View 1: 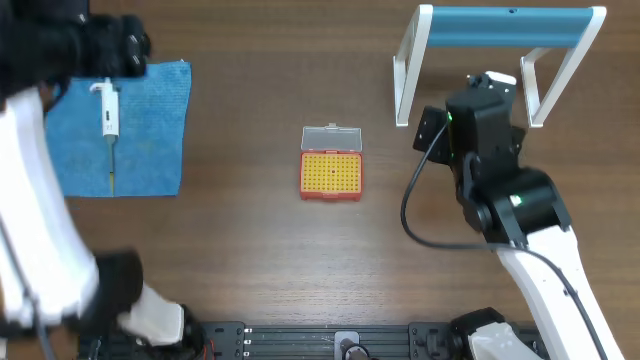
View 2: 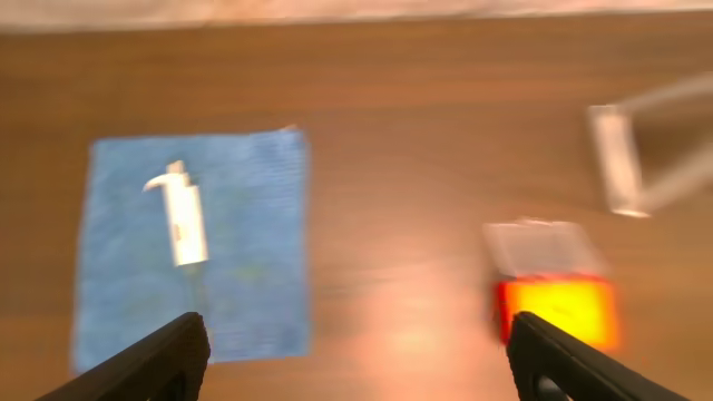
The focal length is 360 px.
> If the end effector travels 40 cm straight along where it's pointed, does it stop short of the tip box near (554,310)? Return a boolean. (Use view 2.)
False
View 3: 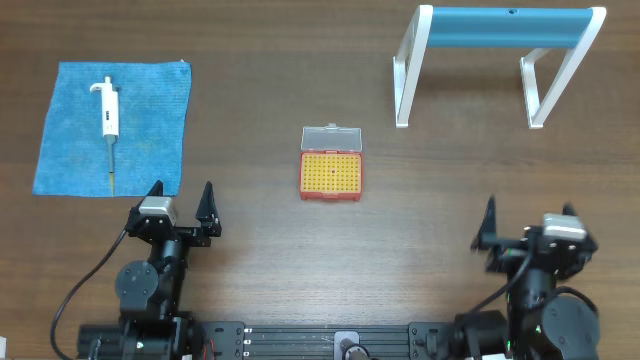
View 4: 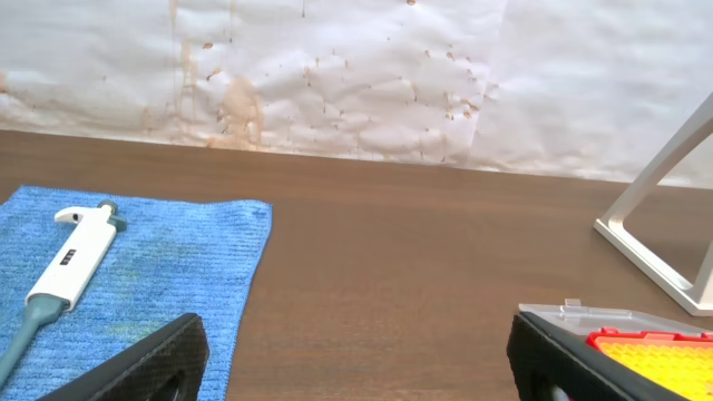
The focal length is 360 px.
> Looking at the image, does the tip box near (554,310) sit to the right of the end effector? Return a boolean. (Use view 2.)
True
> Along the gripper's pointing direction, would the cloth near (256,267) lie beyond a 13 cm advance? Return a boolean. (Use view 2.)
True
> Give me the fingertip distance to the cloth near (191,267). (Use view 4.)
29.8 cm
